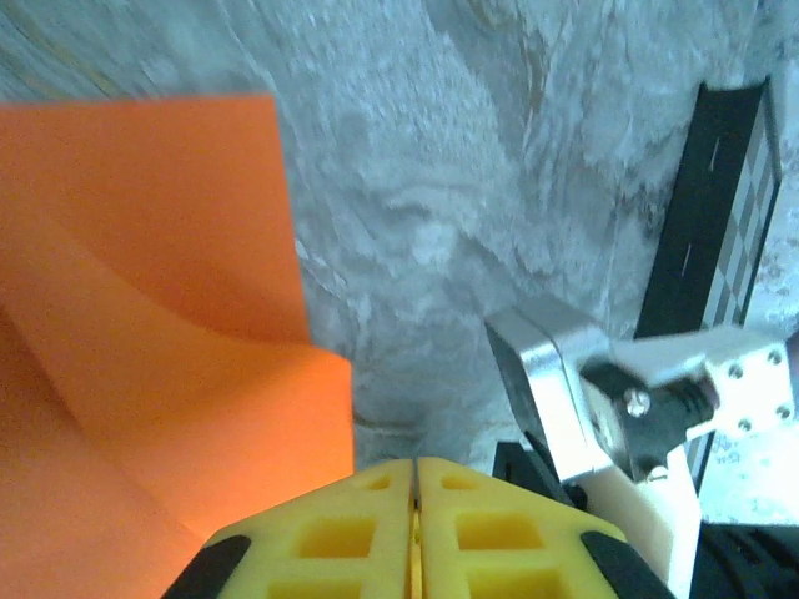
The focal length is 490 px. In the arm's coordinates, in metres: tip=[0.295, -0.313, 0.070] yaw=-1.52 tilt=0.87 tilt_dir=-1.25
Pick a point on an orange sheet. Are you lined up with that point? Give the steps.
Orange sheet: at (195, 411)
Where the gripper would land if lowered vertically: (258, 403)
Gap right in the image ≈ -0.016 m
Gap up in the image ≈ 0.004 m
Image right, in the arm's axes = (cos(yaw), sin(yaw)) = (cos(-1.52), sin(-1.52)) = (0.051, -0.999)
Image up, in the arm's axes = (-sin(yaw), cos(yaw)) = (0.999, 0.051)
Move = gap right × image right + gap up × image up = -0.016 × (0.051, -0.999) + 0.004 × (0.999, 0.051) = (0.003, 0.016) m
New position = tip + move = (0.295, -0.313) + (0.003, 0.016) = (0.298, -0.297) m
Distance to move = √(0.003² + 0.016²) = 0.016 m
Lined up (within 0.02 m)? 0.016 < 0.02, so yes
